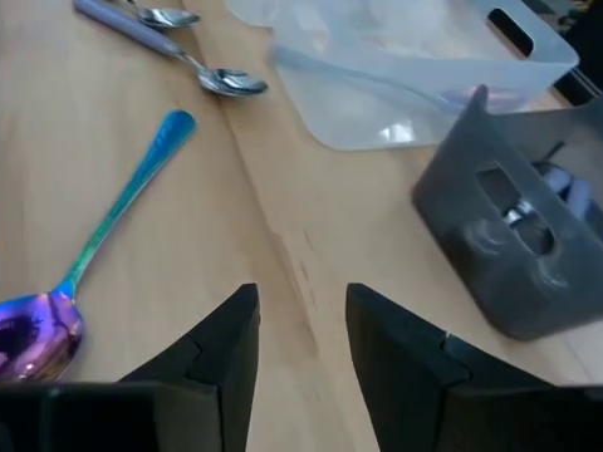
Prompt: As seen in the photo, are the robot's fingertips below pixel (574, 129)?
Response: yes

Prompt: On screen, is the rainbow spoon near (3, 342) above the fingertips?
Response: no

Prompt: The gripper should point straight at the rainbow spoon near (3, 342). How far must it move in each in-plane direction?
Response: left: 4.5 inches, down: 1.6 inches

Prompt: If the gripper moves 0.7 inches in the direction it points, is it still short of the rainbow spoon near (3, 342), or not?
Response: yes

